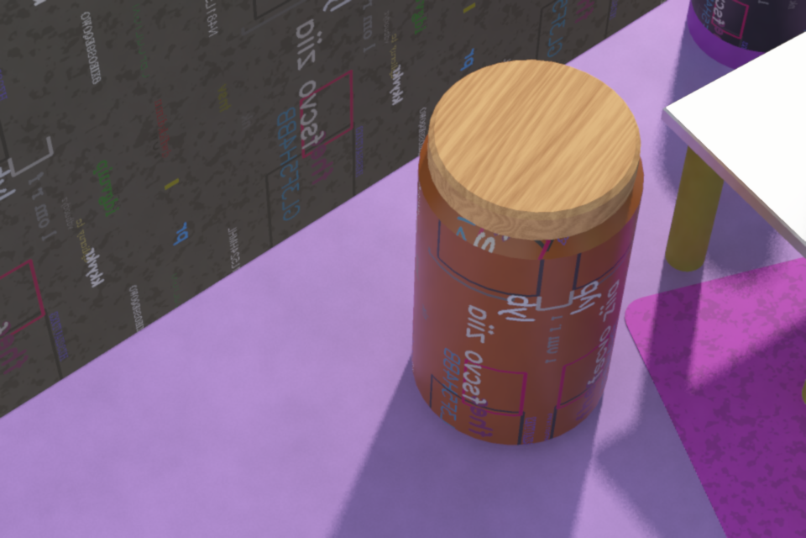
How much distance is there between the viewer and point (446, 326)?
685mm

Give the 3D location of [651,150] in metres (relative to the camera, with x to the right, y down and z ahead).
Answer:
(0.115, -0.055, 0.835)

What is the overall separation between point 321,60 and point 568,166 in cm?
46.1

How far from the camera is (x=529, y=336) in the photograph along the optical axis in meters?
0.669

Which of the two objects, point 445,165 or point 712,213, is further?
point 712,213

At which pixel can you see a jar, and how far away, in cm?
[522, 249], 63.1 cm

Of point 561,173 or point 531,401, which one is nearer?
point 561,173

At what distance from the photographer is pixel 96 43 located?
0.927 metres

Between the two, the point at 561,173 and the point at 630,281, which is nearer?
the point at 561,173

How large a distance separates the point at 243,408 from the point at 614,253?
0.601 feet

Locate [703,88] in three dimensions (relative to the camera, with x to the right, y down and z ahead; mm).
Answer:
(121, -72, 722)

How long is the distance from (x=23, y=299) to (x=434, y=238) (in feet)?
1.435

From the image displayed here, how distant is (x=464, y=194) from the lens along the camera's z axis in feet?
2.050

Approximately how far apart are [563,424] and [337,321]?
0.365ft

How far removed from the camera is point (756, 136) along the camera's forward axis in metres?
0.707

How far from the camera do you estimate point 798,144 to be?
705 mm

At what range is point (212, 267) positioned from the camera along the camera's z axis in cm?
113.7

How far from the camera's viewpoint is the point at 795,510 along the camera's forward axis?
719mm
